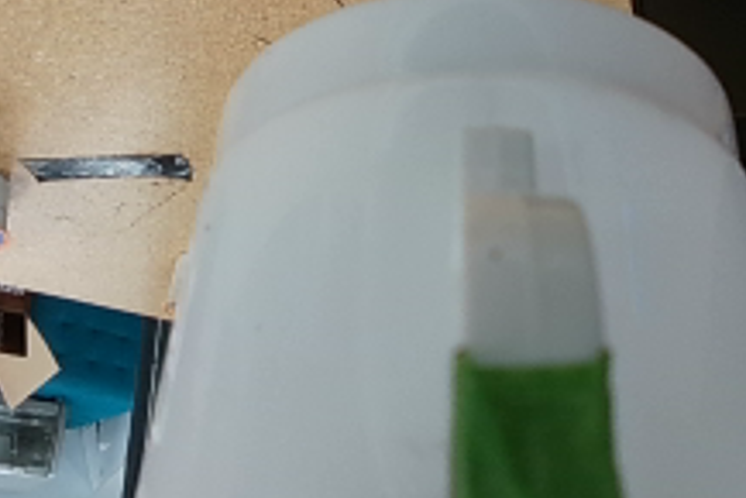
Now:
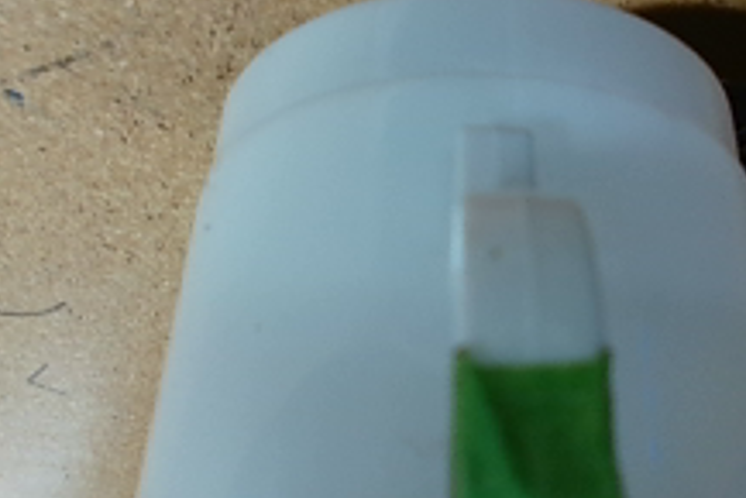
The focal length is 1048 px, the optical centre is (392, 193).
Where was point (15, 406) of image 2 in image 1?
[147, 5]
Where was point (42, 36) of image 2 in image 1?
out of view
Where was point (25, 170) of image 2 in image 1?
out of view
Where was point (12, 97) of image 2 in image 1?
out of view
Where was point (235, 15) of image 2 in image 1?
out of view
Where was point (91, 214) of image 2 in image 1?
out of view
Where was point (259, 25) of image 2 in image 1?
out of view
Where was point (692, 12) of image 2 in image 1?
out of view
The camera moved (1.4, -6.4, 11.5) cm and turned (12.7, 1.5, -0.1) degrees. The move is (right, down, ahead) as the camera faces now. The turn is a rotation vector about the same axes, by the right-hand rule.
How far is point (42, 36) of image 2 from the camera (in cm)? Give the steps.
Same point in image 1: out of view, so can't triangulate
Depth ≈ 27.9 cm
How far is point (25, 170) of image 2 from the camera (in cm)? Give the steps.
Same point in image 1: out of view, so can't triangulate
Depth ≈ 32.2 cm
